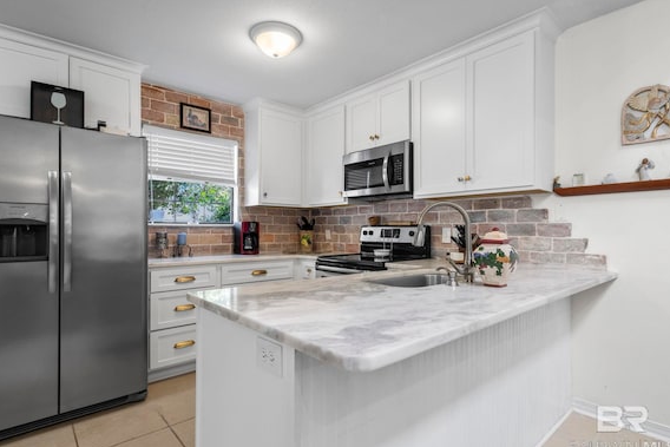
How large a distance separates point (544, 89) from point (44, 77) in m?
3.24

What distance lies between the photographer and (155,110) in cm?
331

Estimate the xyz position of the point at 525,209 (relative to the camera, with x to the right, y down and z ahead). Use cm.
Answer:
(132, -10, 253)

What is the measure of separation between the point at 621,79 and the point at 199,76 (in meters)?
2.97

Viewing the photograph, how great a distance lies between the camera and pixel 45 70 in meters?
2.47

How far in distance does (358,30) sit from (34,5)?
73.5 inches

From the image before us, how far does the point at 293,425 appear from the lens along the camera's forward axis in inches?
34.9

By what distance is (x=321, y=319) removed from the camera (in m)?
0.99

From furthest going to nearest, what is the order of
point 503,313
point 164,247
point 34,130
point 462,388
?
point 164,247 > point 34,130 > point 462,388 > point 503,313

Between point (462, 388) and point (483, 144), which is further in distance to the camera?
point (483, 144)

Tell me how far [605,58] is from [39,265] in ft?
11.5

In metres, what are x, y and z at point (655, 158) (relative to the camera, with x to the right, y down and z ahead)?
(1.76, -0.36, 2.01)

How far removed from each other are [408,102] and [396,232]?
3.58ft

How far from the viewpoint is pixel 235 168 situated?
3.86 m

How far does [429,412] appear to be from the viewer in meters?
1.22

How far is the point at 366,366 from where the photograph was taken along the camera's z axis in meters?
0.70

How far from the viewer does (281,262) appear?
11.3ft

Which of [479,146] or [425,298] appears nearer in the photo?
[425,298]

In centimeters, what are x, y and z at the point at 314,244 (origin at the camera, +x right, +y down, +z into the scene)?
(-24, 25, 432)

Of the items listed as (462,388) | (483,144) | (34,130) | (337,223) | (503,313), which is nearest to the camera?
(503,313)

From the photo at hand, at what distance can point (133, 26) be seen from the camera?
2.33 meters

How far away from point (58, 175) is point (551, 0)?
2.96 metres
